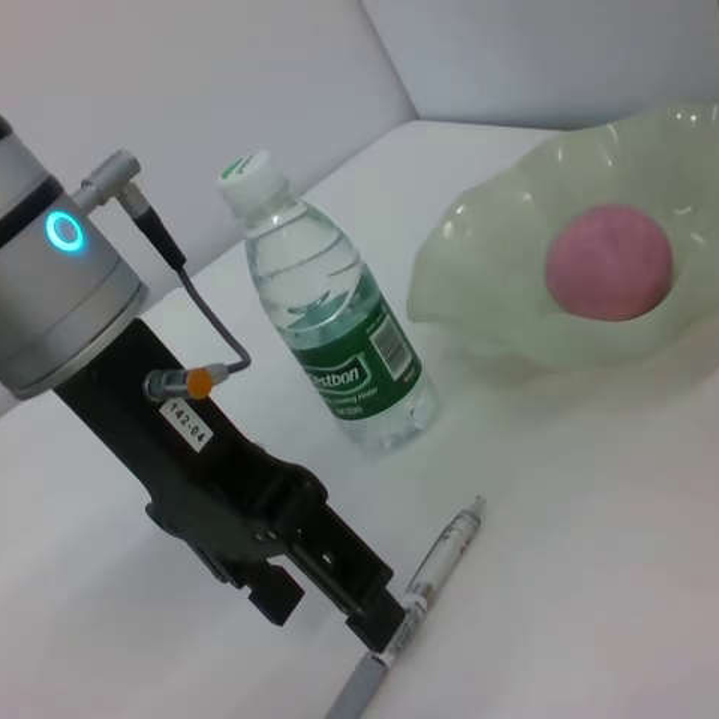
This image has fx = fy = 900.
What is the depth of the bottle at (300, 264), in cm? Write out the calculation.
Physical span ~ 17.9 cm
Endpoints: (235, 161), (411, 438)
Apparent span = sqrt((411 - 235)**2 + (438 - 161)**2) = 328 px
Depth = focal length * physical span / apparent span = 900 * 17.9 / 328 = 49.1 cm
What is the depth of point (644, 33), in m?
0.614
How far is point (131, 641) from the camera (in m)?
0.495
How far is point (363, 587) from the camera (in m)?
0.360
